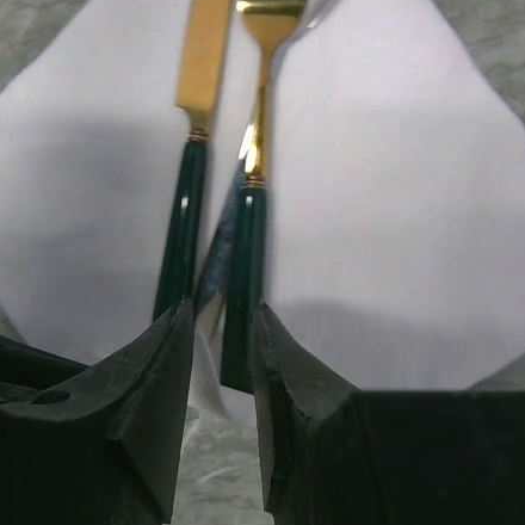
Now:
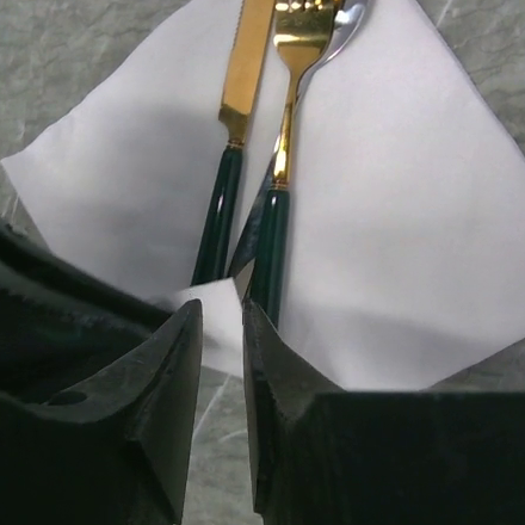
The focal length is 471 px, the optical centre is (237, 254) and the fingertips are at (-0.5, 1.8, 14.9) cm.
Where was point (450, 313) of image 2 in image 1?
[459, 317]
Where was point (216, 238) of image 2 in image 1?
[182, 248]
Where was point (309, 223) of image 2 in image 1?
[290, 225]
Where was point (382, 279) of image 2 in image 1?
[379, 283]
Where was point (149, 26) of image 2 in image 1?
out of view
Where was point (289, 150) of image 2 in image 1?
[263, 141]
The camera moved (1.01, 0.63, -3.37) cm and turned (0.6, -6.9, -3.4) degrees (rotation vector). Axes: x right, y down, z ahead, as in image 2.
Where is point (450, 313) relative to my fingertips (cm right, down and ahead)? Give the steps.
Match in image 1: (459, 317)
Lens distortion: small
With the camera's turn undone = (459, 317) rotated by (-0.6, 6.9, 3.4) degrees = (529, 342)
Shift in x = 529 - 450 = 79 px
Pixels from centre = 529 - 237 = 292 px
Depth = (focal length × move right - pixels from centre × move ahead) / shift = (471 × 1.01 - 292 × (-3.37)) / 79 = (475.71 - (-984.04)) / 79 = 1459.75 / 79 = 18.5 cm
Right of the camera = (x - centre x) × depth / focal length = (450 - 237) × 18.5 / 471 = 8.4 cm
Down from the camera = (y - centre y) × depth / focal length = (313 - 254) × 18.5 / 471 = 2.3 cm
From the fingertips = (right, down, depth) - fingertips = (8.4, 2.3, 18.5) - (-0.5, 1.8, 14.9) = (8.9, 0.5, 3.6) cm
Is that point where the fingertips would close? no
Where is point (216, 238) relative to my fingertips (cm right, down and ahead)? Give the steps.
Match in image 1: (182, 248)
Lens distortion: small
With the camera's turn undone = (182, 248) rotated by (-0.6, 6.9, 3.4) degrees = (239, 251)
Shift in x = 239 - 216 = 23 px
Pixels from centre = 239 - 237 = 2 px
Depth = (focal length × move right - pixels from centre × move ahead) / shift = (471 × 1.01 - 2 × (-3.37)) / 23 = (475.71 - (-6.74)) / 23 = 482.45 / 23 = 21.0 cm
Right of the camera = (x - centre x) × depth / focal length = (216 - 237) × 21.0 / 471 = -0.9 cm
Down from the camera = (y - centre y) × depth / focal length = (238 - 254) × 21.0 / 471 = -0.7 cm
From the fingertips = (right, down, depth) - fingertips = (-0.9, -0.7, 21.0) - (-0.5, 1.8, 14.9) = (-0.4, -2.5, 6.1) cm
Is that point where the fingertips would close? no
